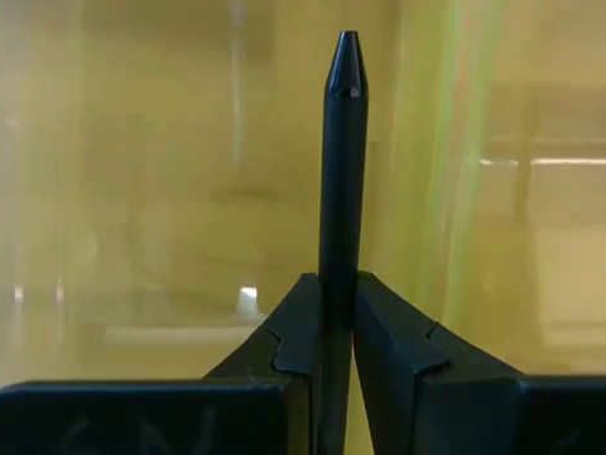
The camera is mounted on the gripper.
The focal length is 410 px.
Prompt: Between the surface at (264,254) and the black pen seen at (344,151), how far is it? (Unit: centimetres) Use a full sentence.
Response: The direct distance between the black pen seen at (344,151) and the surface at (264,254) works out to 6.0cm.

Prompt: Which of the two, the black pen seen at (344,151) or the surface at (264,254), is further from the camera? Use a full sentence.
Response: Of the black pen seen at (344,151) and the surface at (264,254), the one sitting further away is the surface at (264,254).

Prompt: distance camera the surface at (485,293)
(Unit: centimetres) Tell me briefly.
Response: From the lens, the surface at (485,293) is about 13.0cm away.

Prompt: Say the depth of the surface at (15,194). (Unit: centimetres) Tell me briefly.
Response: The surface at (15,194) appears at a camera distance of 15.0cm.

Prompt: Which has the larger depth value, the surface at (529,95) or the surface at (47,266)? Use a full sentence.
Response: Of the surface at (529,95) and the surface at (47,266), the more distant from the viewpoint is the surface at (47,266).

